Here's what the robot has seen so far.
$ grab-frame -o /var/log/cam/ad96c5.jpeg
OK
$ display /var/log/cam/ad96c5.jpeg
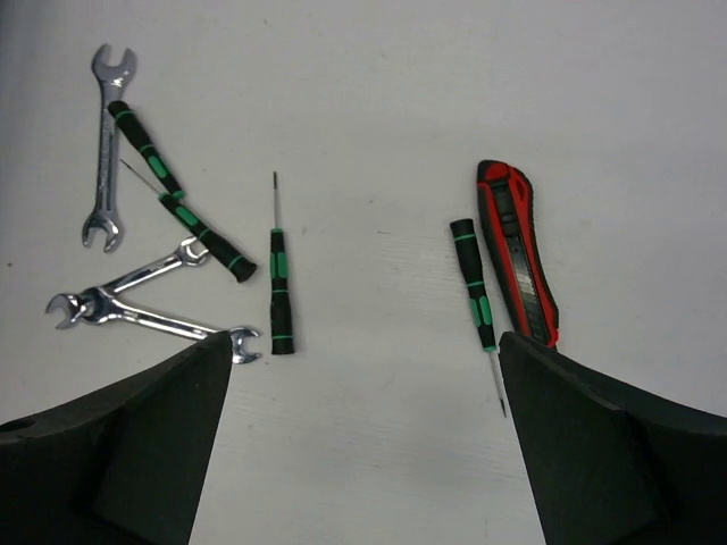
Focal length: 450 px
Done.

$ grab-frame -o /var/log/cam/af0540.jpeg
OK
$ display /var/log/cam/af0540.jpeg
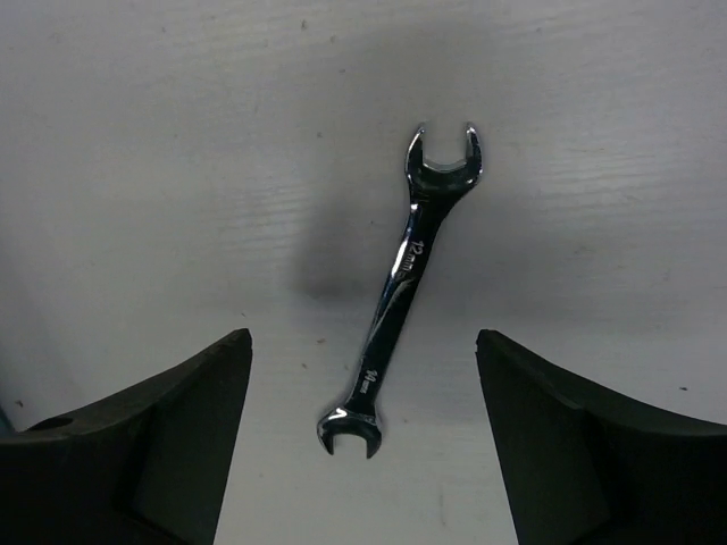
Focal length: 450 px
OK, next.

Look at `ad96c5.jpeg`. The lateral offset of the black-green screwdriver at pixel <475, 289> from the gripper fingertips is 3.1 inches to the right.
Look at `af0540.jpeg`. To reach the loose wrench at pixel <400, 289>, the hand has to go right.
